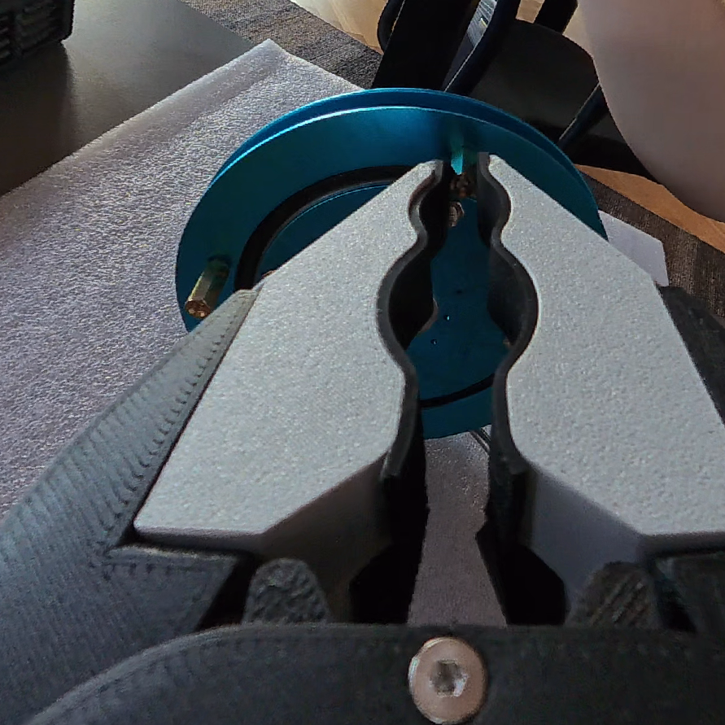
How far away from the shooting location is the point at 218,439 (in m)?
0.081

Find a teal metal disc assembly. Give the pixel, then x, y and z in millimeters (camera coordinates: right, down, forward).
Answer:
(363,144), at (1, -53, 150)

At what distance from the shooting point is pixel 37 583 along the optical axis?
0.236 ft

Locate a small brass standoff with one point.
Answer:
(204, 288)

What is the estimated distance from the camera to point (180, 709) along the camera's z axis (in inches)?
2.30

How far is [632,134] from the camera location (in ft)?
1.189

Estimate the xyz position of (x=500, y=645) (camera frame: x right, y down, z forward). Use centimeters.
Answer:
(1.2, 2.1, 5.7)

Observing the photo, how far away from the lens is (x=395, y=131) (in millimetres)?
147

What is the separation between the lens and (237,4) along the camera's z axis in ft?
6.409

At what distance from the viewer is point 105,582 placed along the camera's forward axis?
7.1 cm

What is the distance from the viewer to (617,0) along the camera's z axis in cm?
27.1

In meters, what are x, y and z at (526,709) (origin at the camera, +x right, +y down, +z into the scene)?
(0.013, 0.025, 0.054)
